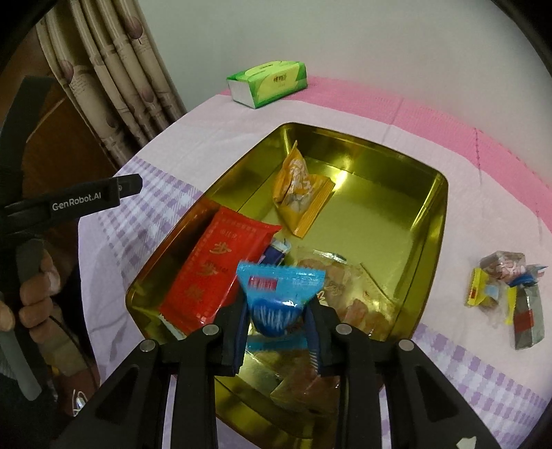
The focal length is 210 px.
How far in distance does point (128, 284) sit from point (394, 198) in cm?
29.9

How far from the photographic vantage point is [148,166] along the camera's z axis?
1.040ft

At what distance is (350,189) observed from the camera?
0.668 ft

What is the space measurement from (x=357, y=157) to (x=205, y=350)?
203 millimetres

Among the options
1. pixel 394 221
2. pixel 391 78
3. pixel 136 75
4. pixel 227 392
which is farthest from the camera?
pixel 136 75

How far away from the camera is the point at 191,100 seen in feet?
2.550

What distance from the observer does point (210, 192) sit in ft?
0.568

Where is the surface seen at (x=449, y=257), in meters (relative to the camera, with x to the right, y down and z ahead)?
(0.161, 0.022, 0.145)

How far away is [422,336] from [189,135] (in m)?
0.434

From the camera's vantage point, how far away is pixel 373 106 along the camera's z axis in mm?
290

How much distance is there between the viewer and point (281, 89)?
338 mm

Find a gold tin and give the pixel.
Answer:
(428, 238)

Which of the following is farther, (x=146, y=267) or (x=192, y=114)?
(x=192, y=114)

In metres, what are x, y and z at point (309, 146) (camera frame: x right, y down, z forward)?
(0.040, -0.097, 0.219)

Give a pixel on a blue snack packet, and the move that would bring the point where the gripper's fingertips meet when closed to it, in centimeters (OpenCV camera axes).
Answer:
(280, 297), offset (0.2, -0.6, -2.9)

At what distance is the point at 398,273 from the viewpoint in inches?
5.94

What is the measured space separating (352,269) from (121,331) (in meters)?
0.235

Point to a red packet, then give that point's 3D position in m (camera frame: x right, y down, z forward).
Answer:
(217,269), at (-0.041, 0.026, 0.152)

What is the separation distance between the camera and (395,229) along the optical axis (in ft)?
0.560

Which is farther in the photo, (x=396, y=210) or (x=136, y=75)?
(x=136, y=75)

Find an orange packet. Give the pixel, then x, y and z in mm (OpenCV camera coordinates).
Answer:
[298, 190], at (22, -38, 180)
